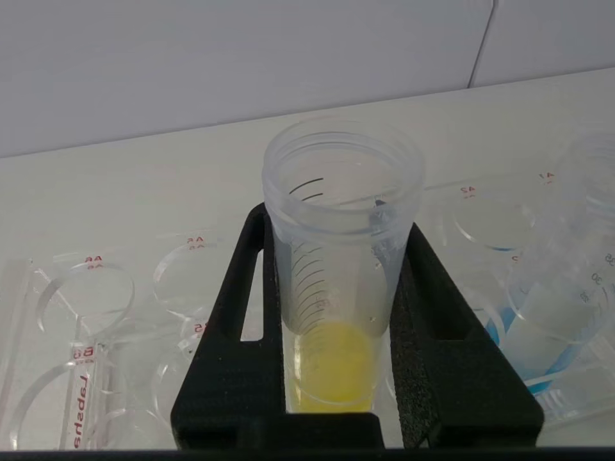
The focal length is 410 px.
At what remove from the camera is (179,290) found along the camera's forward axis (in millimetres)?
223

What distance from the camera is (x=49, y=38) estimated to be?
0.248 metres

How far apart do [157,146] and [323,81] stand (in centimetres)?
13.5

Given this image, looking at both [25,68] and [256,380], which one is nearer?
[256,380]

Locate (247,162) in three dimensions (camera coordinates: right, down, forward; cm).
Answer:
(-4.3, -4.8, 29.2)

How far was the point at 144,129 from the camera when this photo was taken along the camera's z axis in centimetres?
30.9

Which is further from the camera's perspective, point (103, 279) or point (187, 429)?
point (103, 279)

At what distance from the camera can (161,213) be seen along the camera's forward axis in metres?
0.260

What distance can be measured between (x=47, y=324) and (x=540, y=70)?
413 mm

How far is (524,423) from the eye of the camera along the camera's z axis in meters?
0.063

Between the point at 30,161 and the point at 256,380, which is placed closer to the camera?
the point at 256,380

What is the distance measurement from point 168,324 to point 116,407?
0.044 m

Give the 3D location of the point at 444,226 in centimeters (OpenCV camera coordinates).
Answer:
(8.3, -0.3, 25.3)

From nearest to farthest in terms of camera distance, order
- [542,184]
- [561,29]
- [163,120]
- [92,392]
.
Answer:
1. [92,392]
2. [542,184]
3. [163,120]
4. [561,29]

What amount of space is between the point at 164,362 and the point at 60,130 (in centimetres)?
20.1

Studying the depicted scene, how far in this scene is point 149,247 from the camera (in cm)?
24.3

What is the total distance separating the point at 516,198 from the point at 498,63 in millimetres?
140

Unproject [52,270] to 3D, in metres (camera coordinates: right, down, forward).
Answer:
(-0.146, 0.023, 0.231)

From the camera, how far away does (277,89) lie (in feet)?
1.022

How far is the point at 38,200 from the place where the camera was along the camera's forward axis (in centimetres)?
26.8

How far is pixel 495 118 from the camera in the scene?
0.327 meters

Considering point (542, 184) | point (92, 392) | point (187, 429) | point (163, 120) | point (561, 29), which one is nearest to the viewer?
point (187, 429)

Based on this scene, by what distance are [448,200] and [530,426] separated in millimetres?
219
